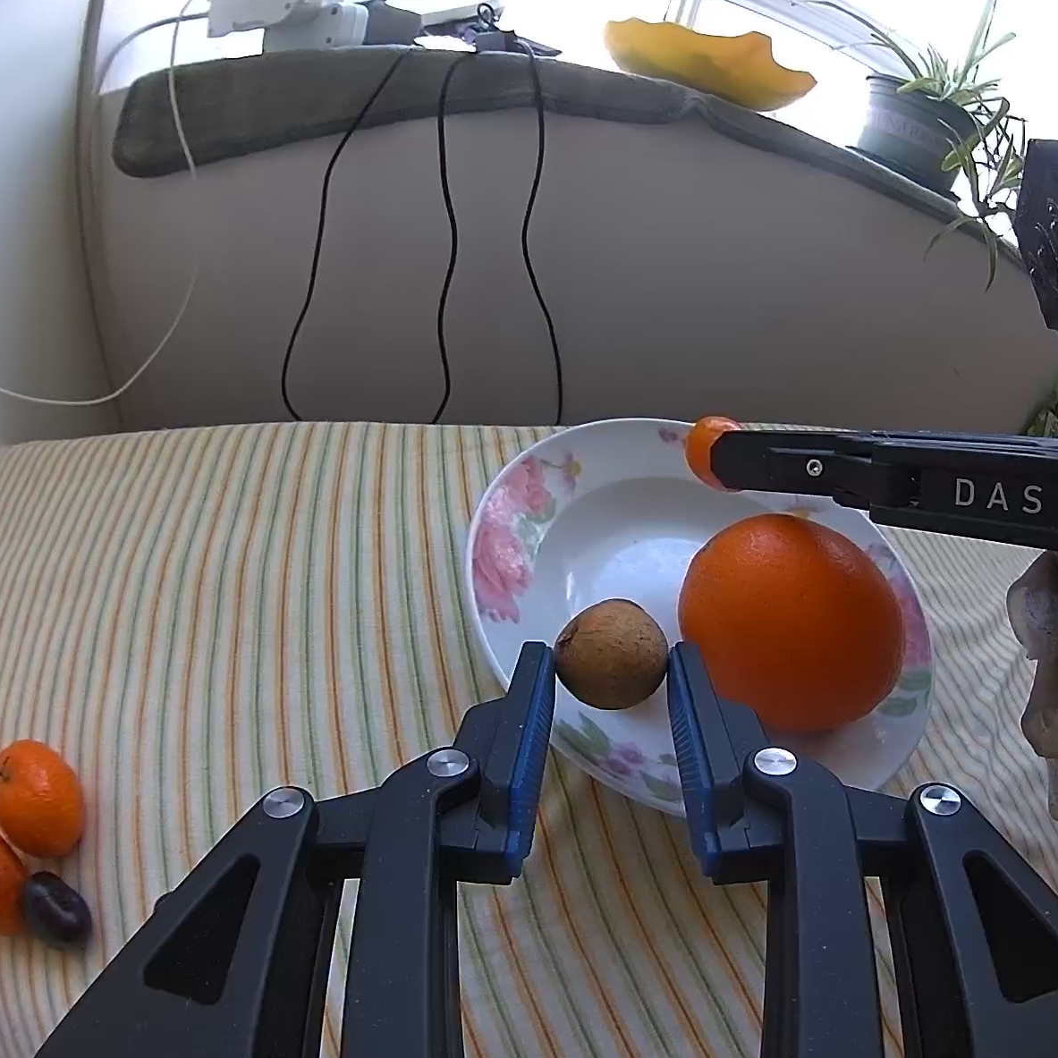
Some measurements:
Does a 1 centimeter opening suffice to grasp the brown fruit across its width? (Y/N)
N
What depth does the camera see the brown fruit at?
~11.2 centimeters
